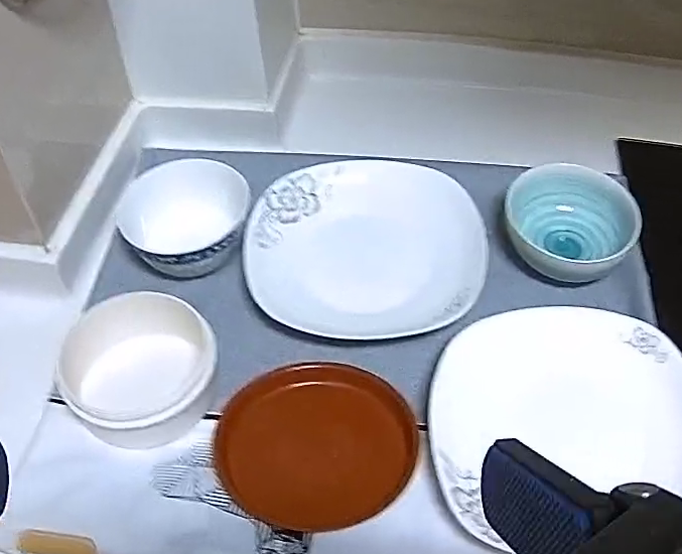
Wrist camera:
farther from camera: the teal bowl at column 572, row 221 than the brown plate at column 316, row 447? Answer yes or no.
Yes.
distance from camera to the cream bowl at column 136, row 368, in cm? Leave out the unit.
60.0
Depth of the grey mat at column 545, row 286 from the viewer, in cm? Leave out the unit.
65.6
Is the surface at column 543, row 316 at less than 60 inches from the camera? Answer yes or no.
Yes.
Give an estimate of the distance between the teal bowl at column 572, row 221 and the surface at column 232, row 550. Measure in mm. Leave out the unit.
427
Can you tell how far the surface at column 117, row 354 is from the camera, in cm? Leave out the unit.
60.7
